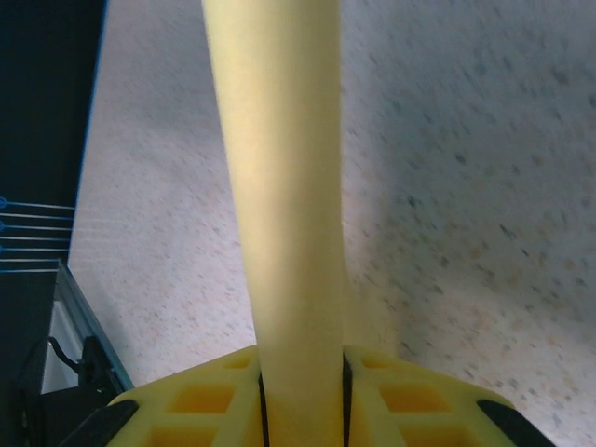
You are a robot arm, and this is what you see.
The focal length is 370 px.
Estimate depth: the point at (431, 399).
The point at (431, 399) sits about 6.8 centimeters away.
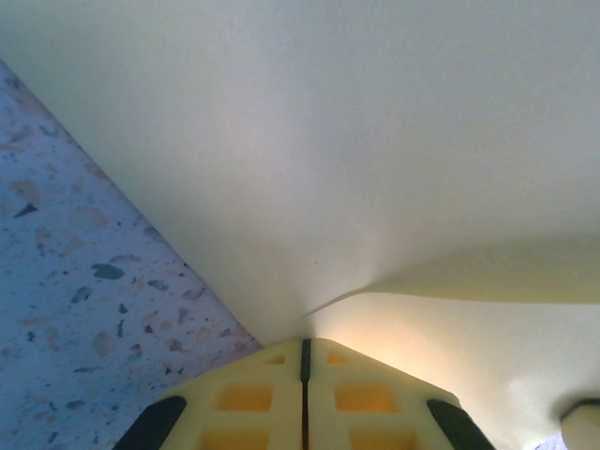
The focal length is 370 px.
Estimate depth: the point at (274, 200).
The point at (274, 200) sits about 7.5 centimeters away.
